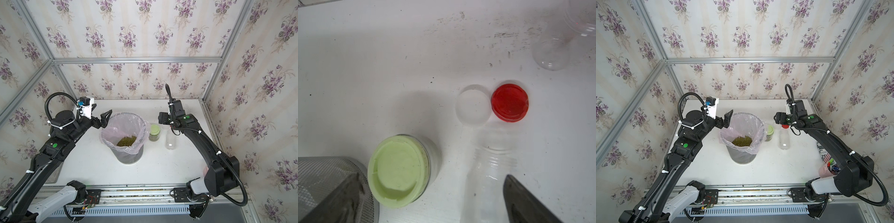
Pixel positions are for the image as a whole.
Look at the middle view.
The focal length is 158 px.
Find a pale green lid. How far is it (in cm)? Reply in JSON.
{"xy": [398, 171], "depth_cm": 20.6}
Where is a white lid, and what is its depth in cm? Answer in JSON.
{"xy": [472, 104], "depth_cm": 29.7}
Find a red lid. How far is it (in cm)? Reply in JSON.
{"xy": [509, 102], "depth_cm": 28.1}
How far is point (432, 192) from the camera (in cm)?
28.6
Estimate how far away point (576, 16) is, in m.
0.19
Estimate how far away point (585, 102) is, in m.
0.27
